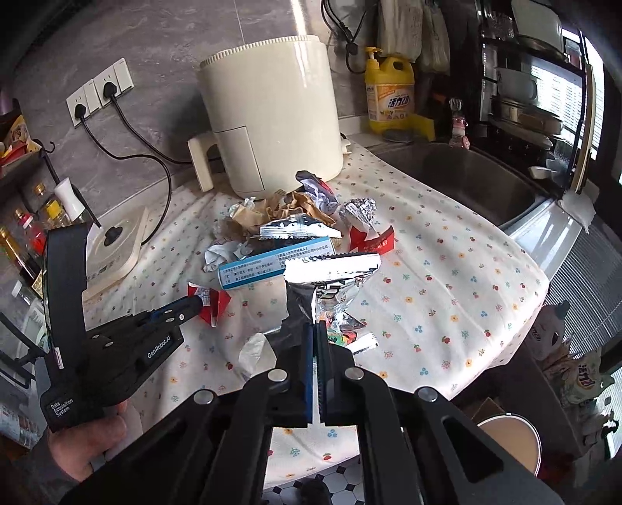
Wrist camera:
I need to know if the foil wrapper located at (331, 288) is closer than 6 centimeters to the camera. Reply YES or NO.
Answer: NO
How far is the floral cloth located at (447, 272) from where the picture was taken?
Answer: 22.8 centimeters
What's the range from the camera to point (289, 78)?
Answer: 24.2 centimeters
Which object has the greater depth, point (424, 390) or point (357, 304)?
Answer: point (357, 304)
Less than 98 centimeters from the camera: is that where point (381, 161) is? Reply YES or NO.
Answer: YES
Give me the range from the camera to point (259, 70).
Answer: 22.3 centimeters
Tell me how far it is between the foil wrapper located at (331, 288) and the floral cloth located at (447, 272).
Answer: 16.9 centimeters
